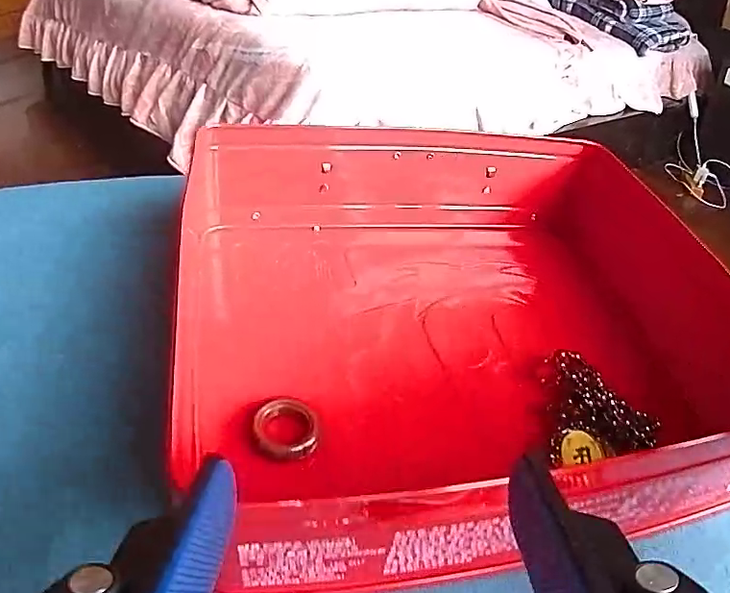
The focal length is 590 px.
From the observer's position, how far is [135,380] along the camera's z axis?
0.246m

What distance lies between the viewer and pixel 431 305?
0.311 metres

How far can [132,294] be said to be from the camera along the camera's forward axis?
0.949 ft

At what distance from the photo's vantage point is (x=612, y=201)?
33.5 cm

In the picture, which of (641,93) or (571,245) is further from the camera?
(641,93)

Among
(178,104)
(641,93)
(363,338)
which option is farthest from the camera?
(641,93)

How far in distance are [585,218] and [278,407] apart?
237 millimetres

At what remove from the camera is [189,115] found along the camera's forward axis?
3.334 ft

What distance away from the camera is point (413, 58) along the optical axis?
0.958 metres

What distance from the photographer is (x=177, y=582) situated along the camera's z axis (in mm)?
78

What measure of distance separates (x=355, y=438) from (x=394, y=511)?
0.302ft

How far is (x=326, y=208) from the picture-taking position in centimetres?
34.6

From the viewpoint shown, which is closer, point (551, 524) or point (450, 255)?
point (551, 524)

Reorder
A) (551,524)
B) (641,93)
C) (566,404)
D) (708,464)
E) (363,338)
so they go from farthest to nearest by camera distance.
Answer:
(641,93)
(363,338)
(566,404)
(708,464)
(551,524)

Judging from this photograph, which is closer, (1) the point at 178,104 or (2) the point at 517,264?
(2) the point at 517,264

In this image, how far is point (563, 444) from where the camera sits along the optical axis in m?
0.235

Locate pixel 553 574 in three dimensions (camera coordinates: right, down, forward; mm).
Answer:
(30, 44, 83)

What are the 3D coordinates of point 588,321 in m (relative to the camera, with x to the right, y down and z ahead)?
(0.126, 0.014, 0.316)

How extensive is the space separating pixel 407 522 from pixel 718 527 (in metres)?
0.163

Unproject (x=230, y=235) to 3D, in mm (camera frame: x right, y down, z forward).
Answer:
(-78, -35, 336)

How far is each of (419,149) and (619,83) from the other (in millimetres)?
1393

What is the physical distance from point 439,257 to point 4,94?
2.443 m

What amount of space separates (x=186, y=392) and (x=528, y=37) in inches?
50.95
